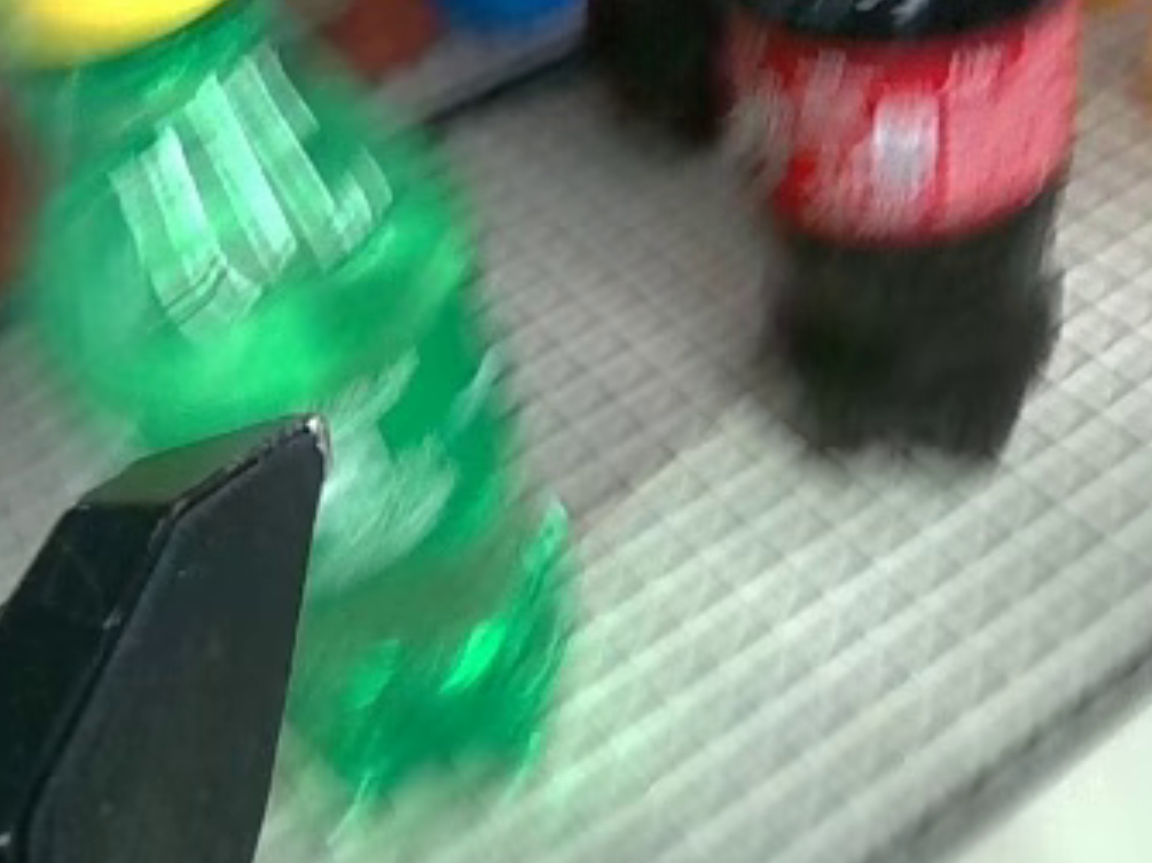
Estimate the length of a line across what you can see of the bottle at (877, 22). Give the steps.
Physical size ~ 6.0 cm
Opposite edges: (734, 22), (1078, 22)
Size in the image = 1078 - 734 = 344 px
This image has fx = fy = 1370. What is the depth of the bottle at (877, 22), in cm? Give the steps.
Depth = focal length * physical size / size in the image = 1370 * 6.0 / 344 = 23.9 cm
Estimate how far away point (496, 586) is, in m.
0.223
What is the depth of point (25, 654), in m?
0.067
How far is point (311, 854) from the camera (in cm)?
23.9
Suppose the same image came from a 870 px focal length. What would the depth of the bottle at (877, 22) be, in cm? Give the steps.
Depth = focal length * physical size / size in the image = 870 * 6.0 / 344 = 15.2 cm
